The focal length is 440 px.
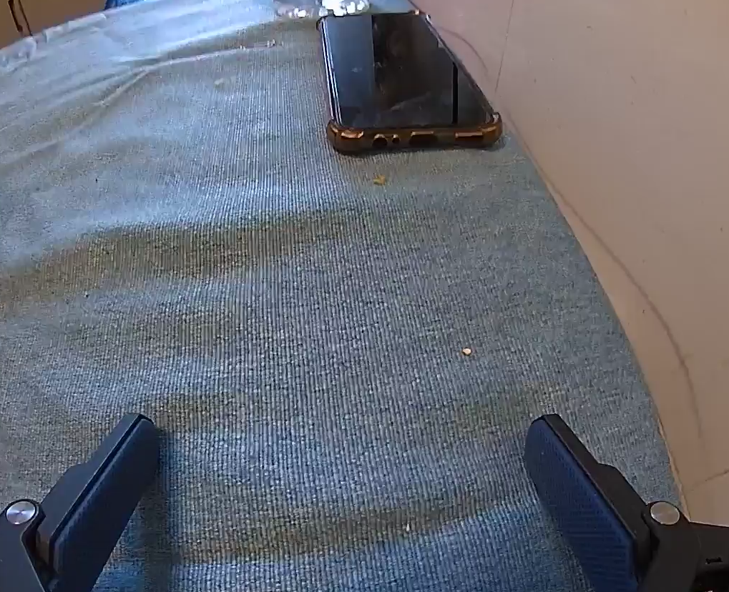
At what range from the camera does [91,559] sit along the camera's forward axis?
0.062 metres

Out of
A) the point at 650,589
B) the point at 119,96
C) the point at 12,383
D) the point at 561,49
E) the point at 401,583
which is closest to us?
the point at 650,589

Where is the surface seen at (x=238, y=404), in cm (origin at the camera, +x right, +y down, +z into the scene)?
(-3.4, 3.0, 11.5)

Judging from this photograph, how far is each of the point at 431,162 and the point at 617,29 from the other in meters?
0.216

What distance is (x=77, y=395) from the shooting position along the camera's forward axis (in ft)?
0.368

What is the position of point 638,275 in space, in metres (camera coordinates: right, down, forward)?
(0.204, -0.014, 0.280)

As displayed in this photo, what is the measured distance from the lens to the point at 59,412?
0.108m

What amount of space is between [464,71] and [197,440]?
0.214 meters

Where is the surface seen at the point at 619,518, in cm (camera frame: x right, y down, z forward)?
(4.8, 4.1, 6.5)

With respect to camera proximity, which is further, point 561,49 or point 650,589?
point 561,49

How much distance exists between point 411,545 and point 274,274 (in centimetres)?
9.2

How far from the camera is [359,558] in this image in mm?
93

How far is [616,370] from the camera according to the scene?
123mm

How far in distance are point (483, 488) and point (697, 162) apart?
23.8cm

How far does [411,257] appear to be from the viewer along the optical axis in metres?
0.148

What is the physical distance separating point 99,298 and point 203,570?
0.097 metres

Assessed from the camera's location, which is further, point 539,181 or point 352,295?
point 539,181

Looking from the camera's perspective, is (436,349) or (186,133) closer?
(436,349)

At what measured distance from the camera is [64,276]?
0.138m

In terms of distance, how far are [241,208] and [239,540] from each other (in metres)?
0.115

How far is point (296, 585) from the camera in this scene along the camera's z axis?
8.8 centimetres

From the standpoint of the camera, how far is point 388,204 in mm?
162

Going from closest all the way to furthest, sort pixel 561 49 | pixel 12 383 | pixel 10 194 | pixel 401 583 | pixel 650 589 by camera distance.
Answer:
pixel 650 589, pixel 401 583, pixel 12 383, pixel 10 194, pixel 561 49
